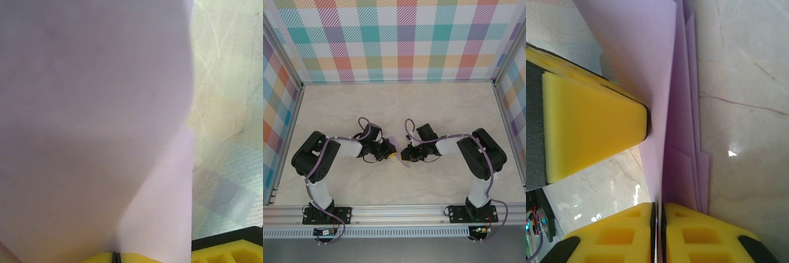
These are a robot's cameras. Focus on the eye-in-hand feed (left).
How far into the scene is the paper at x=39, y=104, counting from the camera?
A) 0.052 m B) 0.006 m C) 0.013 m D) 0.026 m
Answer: A) 0.052 m
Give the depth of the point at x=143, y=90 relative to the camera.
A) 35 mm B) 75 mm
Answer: B) 75 mm
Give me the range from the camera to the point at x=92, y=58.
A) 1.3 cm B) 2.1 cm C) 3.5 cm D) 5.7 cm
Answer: D) 5.7 cm
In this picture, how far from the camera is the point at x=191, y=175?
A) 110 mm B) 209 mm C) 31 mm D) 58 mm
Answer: A) 110 mm
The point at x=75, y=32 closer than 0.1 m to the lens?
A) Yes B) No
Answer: A) Yes
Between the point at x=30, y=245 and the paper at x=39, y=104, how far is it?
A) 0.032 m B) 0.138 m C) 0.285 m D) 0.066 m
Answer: A) 0.032 m
